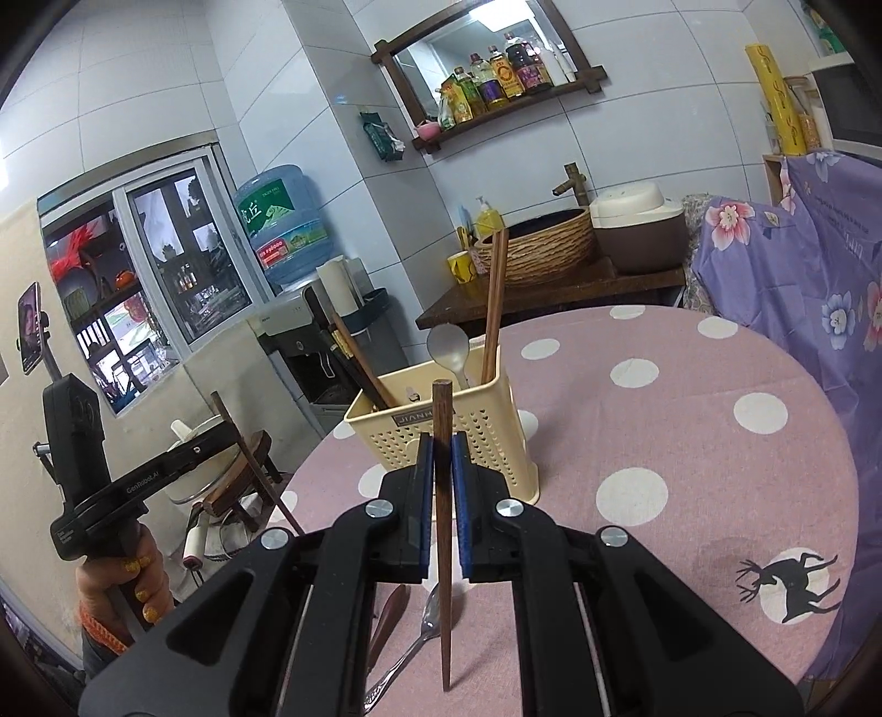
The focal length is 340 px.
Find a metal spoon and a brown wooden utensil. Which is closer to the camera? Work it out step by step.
Metal spoon: at (447, 344), depth ≈ 29.5 cm
Brown wooden utensil: at (389, 618), depth ≈ 23.5 cm
Depths: 23.5 < 29.5
Closer: brown wooden utensil
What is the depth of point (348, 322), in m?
0.98
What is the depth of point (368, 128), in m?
0.94
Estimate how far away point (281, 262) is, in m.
0.96
